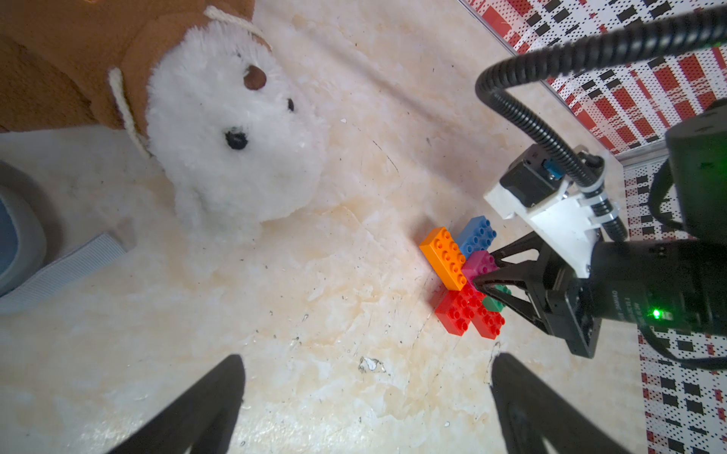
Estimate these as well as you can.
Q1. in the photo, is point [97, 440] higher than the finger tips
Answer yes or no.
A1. No.

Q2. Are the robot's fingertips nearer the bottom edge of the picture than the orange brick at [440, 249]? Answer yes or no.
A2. Yes.

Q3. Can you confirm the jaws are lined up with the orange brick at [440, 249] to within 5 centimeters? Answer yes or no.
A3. No.

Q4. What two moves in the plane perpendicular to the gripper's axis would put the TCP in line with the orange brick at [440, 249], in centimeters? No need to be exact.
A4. 8 right / 6 down

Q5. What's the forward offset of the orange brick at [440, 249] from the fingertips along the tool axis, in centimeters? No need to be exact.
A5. 18

